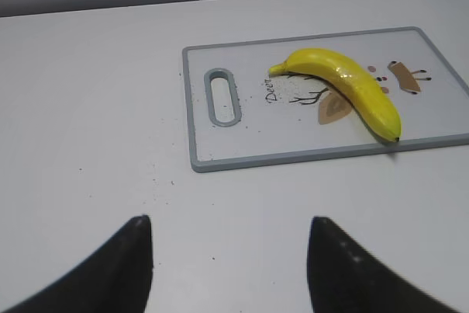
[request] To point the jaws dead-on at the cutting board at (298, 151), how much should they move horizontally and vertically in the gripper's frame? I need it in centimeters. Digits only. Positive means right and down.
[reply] 8.2, 8.7
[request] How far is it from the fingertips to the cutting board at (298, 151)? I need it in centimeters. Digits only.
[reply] 32.5
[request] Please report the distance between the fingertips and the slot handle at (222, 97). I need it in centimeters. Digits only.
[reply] 39.0
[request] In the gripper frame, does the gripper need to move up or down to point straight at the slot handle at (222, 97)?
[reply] down
